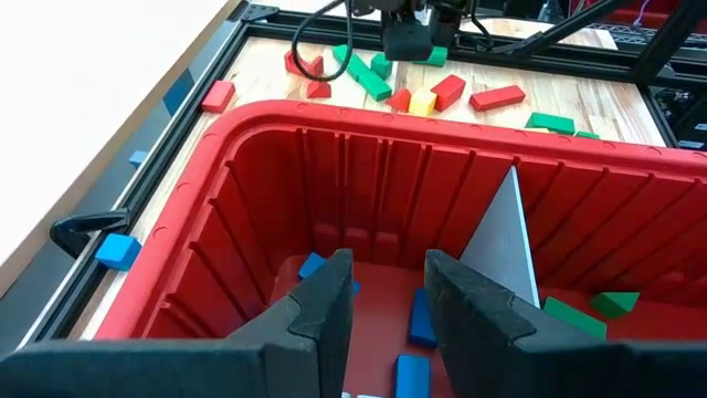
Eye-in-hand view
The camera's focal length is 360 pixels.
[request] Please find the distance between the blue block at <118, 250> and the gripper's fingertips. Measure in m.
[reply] About 0.378 meters straight-line.
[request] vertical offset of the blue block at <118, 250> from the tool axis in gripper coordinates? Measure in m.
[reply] It's 0.122 meters down in the gripper's frame.
